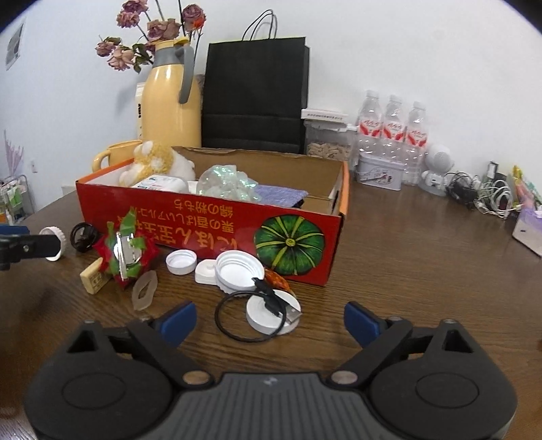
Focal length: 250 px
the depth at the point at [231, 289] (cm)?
20 cm
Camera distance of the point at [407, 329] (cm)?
8 cm
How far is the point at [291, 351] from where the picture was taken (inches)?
6 in
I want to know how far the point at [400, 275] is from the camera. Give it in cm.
24 cm
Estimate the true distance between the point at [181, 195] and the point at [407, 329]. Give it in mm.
197 mm
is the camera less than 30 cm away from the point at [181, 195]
Yes
